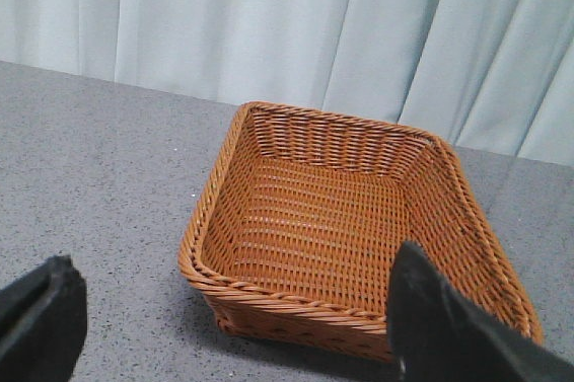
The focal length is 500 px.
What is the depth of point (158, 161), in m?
0.571
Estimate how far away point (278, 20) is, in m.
0.688
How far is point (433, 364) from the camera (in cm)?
8.9
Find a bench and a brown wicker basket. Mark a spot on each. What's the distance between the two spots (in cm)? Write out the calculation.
Bench: pixel (47, 199), depth ~ 47.4 cm
Brown wicker basket: pixel (350, 220), depth ~ 50.5 cm
Gap across the image ~ 29.5 cm
Depth gap = 50.5 - 47.4 = 3.1 cm
Straight-line distance = sqrt(gap across the image**2 + depth gap**2) = sqrt(29.5**2 + 3.1**2) = 29.7 cm
